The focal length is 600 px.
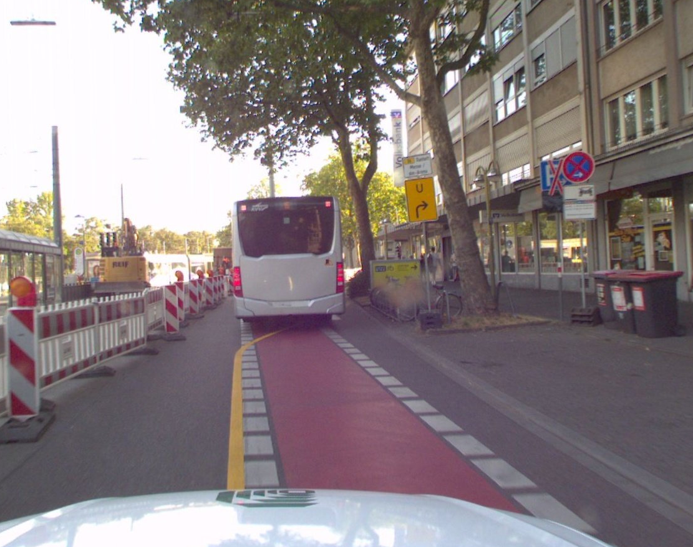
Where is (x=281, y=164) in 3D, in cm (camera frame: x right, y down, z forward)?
(-374, -581, 3226)

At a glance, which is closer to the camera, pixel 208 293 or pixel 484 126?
pixel 208 293

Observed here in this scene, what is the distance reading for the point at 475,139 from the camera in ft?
96.2

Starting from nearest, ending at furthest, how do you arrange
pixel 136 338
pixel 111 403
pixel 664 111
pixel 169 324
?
pixel 111 403
pixel 136 338
pixel 169 324
pixel 664 111

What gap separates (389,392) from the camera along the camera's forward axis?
7249mm

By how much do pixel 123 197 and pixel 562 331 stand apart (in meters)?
39.2

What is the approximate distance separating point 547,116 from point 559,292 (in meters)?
6.25

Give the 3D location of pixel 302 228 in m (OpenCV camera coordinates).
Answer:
(-1.06, -0.97, 13.16)

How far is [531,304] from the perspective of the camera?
1746 cm

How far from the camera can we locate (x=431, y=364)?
9265mm

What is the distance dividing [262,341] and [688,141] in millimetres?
8729

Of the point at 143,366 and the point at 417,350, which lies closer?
the point at 143,366

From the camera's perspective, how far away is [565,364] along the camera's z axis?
887 cm

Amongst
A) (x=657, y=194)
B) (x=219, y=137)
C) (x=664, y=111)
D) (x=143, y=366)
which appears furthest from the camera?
(x=219, y=137)

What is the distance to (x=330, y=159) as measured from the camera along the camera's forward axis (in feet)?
209

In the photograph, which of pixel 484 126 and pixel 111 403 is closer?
pixel 111 403

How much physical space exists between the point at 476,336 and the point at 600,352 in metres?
2.72

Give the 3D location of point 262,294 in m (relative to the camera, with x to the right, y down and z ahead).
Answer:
(-1.91, 0.47, 13.07)

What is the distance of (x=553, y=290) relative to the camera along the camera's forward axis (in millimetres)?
21662

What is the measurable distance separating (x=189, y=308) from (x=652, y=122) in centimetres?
1373

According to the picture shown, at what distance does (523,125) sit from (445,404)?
19765mm

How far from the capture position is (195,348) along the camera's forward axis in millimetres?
11108

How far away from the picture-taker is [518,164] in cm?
2496
